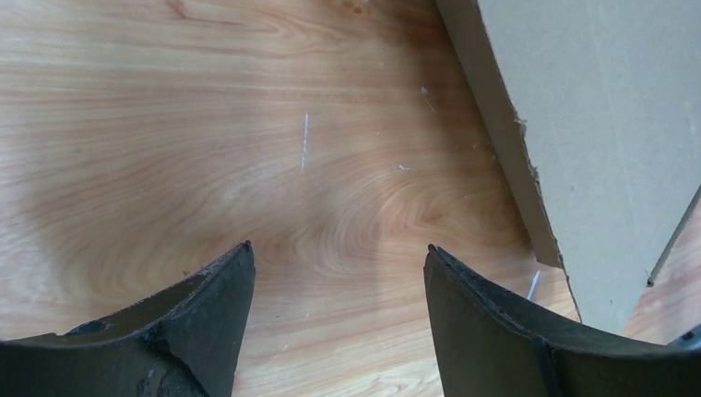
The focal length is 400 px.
Q1. Checking: how far is the point at <286, 307> from the point at <312, 390>, in centimeters?
A1. roughly 4.5 cm

Q2. Can you tell how far the point at <244, 378> is from the camera, in centimeters?
A2. roughly 16.3 cm

Q3. By how much does the camera's distance to the point at <391, 99> exceed its distance to the point at <246, 165>, in centimeters?
A3. roughly 3.5 cm

Q4. How far does the point at <476, 387> lie from the point of view of this shot, in centimeters?
A4. roughly 9.2 cm

